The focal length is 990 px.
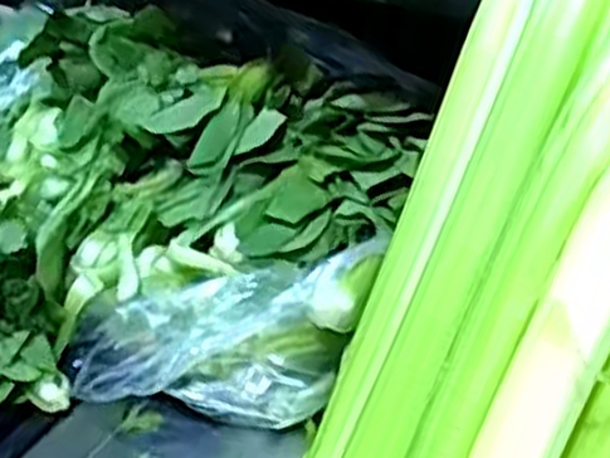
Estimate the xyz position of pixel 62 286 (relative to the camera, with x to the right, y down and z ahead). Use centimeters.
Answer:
(-21.8, 5.1, 92.1)

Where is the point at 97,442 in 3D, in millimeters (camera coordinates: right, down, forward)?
(-188, 193, 932)

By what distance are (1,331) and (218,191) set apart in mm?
231

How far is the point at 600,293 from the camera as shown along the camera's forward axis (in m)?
0.185

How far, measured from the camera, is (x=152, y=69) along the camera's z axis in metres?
0.927

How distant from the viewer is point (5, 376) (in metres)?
0.898

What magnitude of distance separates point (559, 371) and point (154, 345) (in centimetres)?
68.4

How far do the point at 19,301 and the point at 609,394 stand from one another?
808 millimetres

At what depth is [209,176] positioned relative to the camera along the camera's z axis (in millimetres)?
902

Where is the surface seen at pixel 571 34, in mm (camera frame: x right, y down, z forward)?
(55, -40, 201)

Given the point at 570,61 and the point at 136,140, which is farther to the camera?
the point at 136,140

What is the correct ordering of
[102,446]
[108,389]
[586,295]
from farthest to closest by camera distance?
[102,446] → [108,389] → [586,295]

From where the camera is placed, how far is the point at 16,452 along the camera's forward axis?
2.853 ft

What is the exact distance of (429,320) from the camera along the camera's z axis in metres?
0.206

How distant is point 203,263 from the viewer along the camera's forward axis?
914 mm

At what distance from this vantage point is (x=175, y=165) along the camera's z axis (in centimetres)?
92.9

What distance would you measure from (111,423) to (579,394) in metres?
0.802

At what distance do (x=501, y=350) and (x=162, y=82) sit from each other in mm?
777

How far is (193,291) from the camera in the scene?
0.885 metres

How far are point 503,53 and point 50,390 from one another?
0.742m

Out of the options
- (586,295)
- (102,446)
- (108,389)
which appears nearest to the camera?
(586,295)

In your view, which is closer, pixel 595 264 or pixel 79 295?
pixel 595 264

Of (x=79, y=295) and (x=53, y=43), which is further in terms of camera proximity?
(x=53, y=43)
